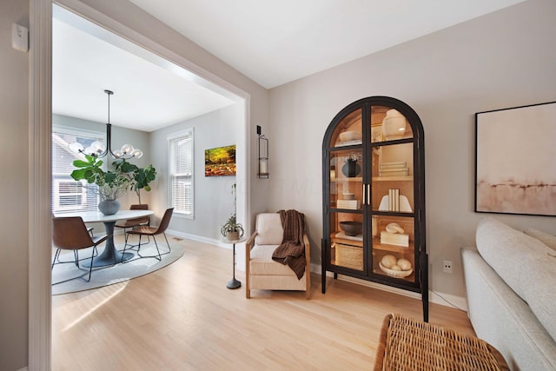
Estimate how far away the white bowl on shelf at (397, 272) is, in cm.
185.0
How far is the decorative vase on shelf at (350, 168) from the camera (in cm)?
211.3
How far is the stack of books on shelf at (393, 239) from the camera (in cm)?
191.2
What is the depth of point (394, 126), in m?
1.856
